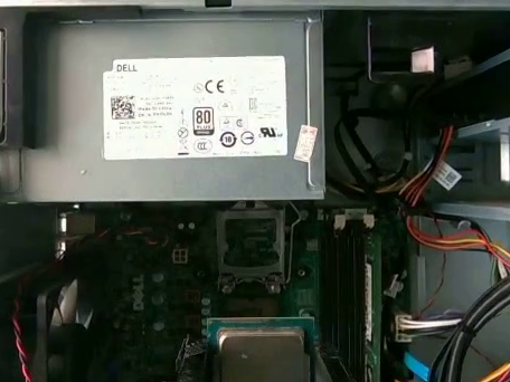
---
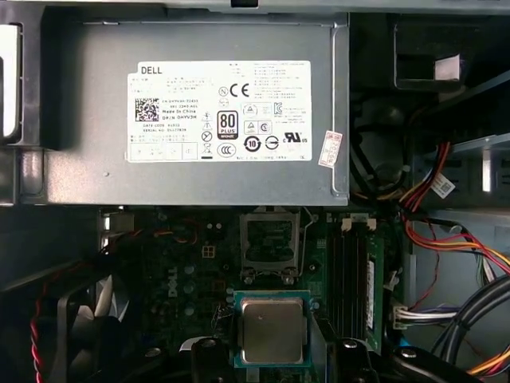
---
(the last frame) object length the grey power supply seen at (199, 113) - 12.1 centimetres
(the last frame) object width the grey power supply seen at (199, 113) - 7.8 centimetres
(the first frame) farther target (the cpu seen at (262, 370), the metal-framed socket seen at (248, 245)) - The metal-framed socket
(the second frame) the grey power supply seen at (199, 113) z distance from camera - 13.2 centimetres
